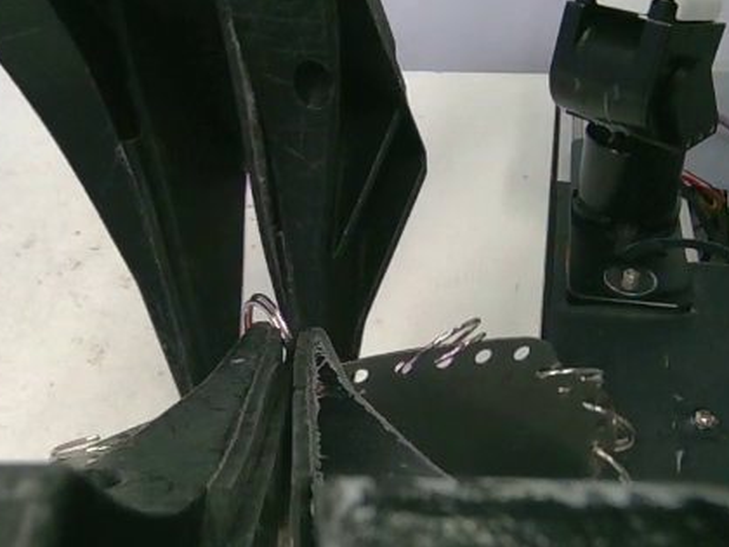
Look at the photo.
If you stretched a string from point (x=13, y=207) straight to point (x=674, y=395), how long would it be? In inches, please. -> Roughly 19.5 inches.
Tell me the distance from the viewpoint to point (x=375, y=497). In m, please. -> The camera is 0.033 metres from point (x=375, y=497).
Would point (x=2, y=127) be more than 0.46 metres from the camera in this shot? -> yes
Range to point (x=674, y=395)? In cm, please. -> Depth: 39.7 centimetres.
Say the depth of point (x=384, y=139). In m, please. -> 0.185 metres, roughly.
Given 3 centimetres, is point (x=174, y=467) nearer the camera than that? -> no
